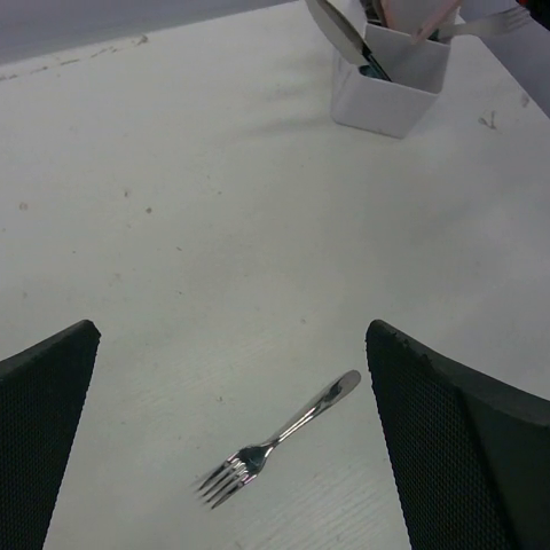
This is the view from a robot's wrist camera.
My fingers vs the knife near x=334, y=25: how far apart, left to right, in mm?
Right by 82 millimetres
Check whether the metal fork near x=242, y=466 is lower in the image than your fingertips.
Yes
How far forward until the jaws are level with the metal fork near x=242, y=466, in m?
0.041 metres
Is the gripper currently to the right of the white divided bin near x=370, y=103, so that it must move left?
No
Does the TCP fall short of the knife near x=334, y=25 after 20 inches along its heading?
No
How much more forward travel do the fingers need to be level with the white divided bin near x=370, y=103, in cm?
36.9 centimetres
